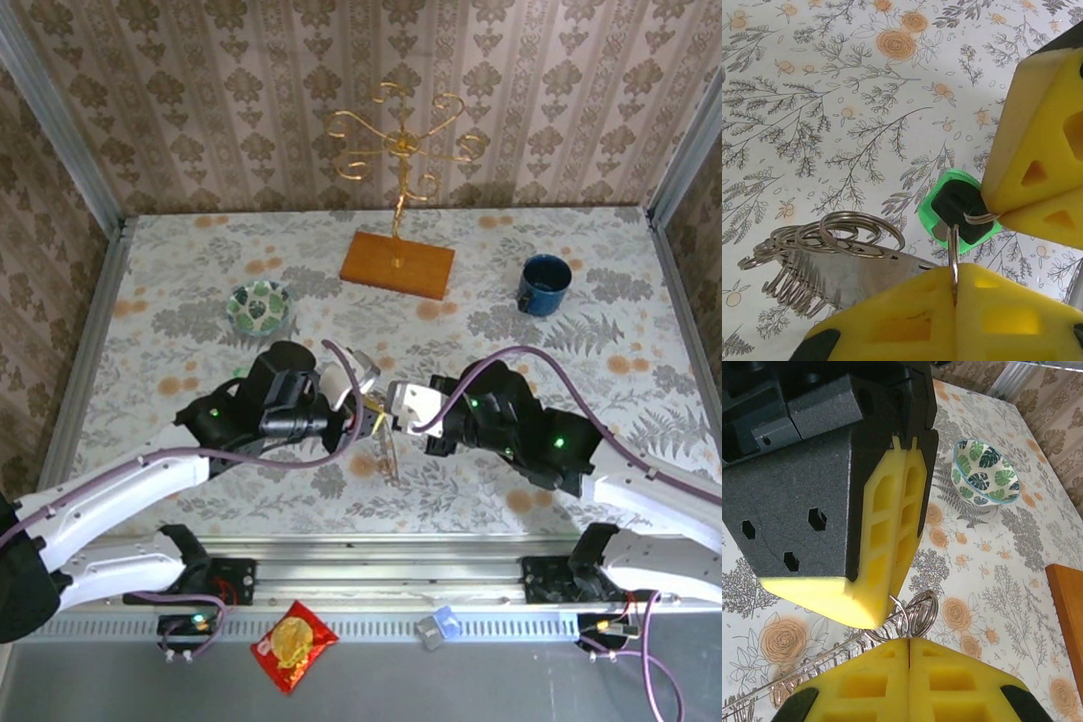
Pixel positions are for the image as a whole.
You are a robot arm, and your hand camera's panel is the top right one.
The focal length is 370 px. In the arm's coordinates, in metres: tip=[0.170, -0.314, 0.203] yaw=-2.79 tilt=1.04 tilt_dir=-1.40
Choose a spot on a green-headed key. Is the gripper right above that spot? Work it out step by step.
Green-headed key: pixel (937, 198)
Spot straight below the gripper: (872, 343)
Offset right in the picture ≈ -0.007 m (as if seen from straight overhead; perspective puts the point's pixel right of the landing spot)
Offset up in the picture ≈ 0.021 m
Picture right, in the arm's axes = (cos(yaw), sin(yaw)) = (cos(-2.79), sin(-2.79)) = (-0.939, -0.344)
Picture up, in the arm's axes = (-sin(yaw), cos(yaw)) = (0.344, -0.939)
Move = offset right × picture right + offset up × picture up = -0.007 × (-0.939, -0.344) + 0.021 × (0.344, -0.939) = (0.014, -0.017) m
Goal = tip + move = (0.170, -0.314) + (0.014, -0.017) = (0.184, -0.331) m
Distance to move = √(0.014² + (-0.017)²) = 0.022 m
Lined up (within 0.02 m)? 0.022 ≥ 0.02, so no
